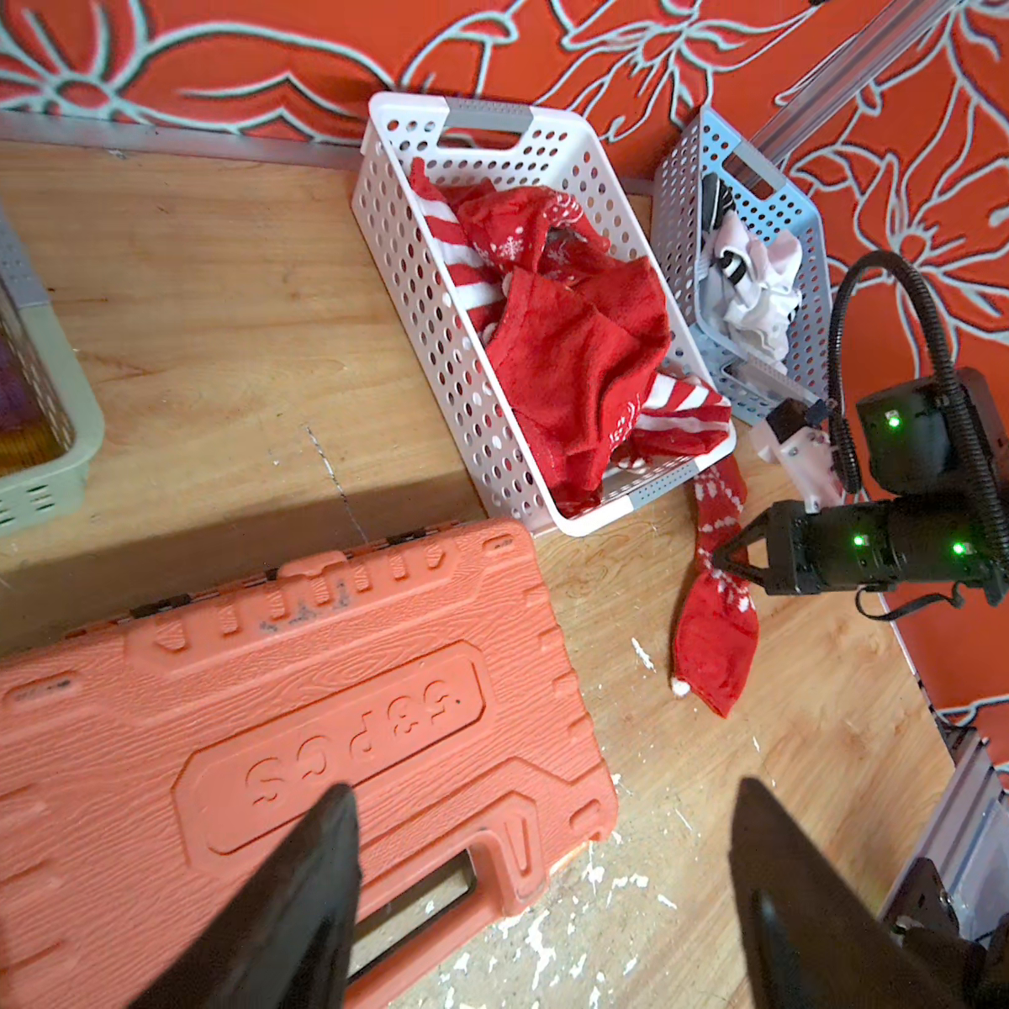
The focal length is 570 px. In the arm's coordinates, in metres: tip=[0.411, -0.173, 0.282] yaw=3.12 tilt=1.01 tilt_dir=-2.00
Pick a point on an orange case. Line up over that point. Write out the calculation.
Orange case: at (266, 742)
Where the gripper would land: (300, 778)
Error right in the image ~ -0.016 m
Error up in the image ~ 0.014 m
Image right, in the arm's axes = (cos(yaw), sin(yaw)) = (cos(3.12), sin(3.12)) = (-1.000, 0.022)
Image up, in the arm's axes = (-sin(yaw), cos(yaw)) = (-0.022, -1.000)
Move = error right * image right + error up * image up = -0.016 * (-1.000, 0.022) + 0.014 * (-0.022, -1.000) = (0.016, -0.014) m
Target = tip + move = (0.411, -0.173) + (0.016, -0.014) = (0.427, -0.187) m
Length of the move = sqrt(0.016**2 + (-0.014)**2) = 0.021 m
Lined up to begin with (within 0.02 m)? 0.021 >= 0.02, so no
